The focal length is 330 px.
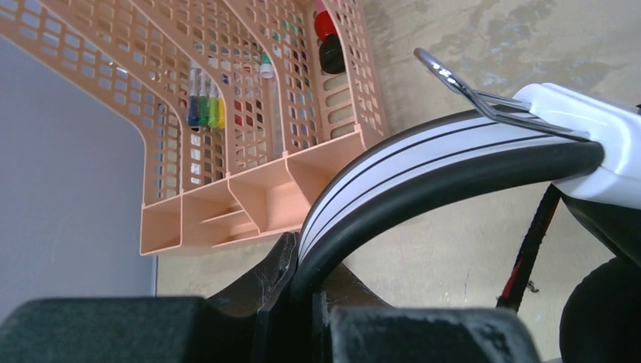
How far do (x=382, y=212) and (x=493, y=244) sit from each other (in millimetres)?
264

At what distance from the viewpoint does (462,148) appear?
0.076 m

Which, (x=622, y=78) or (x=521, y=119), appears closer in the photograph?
(x=521, y=119)

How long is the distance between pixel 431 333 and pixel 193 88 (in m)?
0.472

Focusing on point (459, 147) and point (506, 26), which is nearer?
point (459, 147)

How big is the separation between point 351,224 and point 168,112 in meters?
0.512

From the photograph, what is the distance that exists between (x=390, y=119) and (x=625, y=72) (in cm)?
20.5

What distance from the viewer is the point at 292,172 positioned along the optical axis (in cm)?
32.1

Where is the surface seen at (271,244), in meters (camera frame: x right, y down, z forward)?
(-0.069, 0.077, 0.418)

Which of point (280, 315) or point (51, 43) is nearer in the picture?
point (280, 315)

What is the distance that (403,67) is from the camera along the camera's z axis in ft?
1.233

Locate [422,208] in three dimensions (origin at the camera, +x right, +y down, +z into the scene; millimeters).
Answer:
(22, 5, 73)

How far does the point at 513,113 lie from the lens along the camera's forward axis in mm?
83

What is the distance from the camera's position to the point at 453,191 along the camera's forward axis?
2.76 inches

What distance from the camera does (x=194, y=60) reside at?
1.173ft

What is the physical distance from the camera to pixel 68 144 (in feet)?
1.692

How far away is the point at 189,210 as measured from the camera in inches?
15.61

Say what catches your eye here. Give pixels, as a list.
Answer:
- band [423, 162]
